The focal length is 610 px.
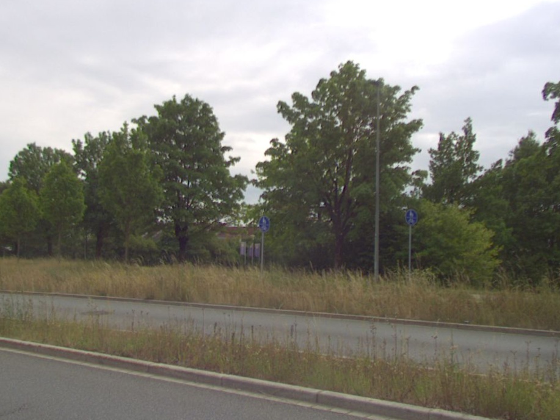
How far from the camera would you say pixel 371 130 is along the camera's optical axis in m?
26.9

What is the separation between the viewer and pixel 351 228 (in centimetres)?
2875

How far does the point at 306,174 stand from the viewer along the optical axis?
30773mm

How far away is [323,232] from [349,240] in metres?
2.67

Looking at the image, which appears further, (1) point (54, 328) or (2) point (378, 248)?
(2) point (378, 248)

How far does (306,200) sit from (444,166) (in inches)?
666

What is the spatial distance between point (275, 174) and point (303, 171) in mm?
1673

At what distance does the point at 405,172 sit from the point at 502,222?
15.7 m

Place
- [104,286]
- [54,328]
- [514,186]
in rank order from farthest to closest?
[514,186]
[104,286]
[54,328]

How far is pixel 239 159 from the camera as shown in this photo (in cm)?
4083

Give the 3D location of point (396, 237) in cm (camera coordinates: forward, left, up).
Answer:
(2642, -487, -114)

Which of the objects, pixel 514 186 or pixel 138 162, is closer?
pixel 138 162

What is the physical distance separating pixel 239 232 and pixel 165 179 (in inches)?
225

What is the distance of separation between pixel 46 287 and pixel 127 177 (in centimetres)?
1240

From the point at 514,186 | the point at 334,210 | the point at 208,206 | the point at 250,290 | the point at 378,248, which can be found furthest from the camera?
the point at 514,186

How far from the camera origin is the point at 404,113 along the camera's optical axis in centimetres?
2754

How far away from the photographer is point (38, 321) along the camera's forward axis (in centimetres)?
1100

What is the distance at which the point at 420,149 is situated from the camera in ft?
85.9

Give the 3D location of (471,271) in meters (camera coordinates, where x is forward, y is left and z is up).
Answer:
(25.71, -7.75, -2.47)

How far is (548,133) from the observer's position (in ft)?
61.0

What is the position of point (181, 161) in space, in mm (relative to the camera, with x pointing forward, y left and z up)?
(40239, 6612, 3133)

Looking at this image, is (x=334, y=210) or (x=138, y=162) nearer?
(x=334, y=210)

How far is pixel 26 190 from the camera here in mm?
51212
